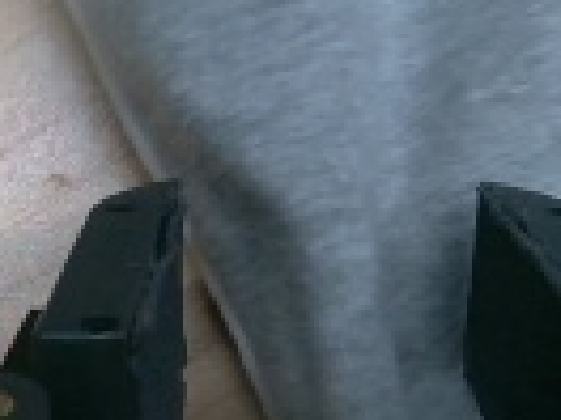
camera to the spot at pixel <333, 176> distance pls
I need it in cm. ~10 cm
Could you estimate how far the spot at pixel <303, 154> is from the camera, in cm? ~10 cm
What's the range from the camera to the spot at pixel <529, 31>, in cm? ~12 cm
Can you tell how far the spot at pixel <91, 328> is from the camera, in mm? ~71 mm
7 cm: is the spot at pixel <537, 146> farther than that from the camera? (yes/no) yes
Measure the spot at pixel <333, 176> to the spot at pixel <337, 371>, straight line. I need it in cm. ~2 cm
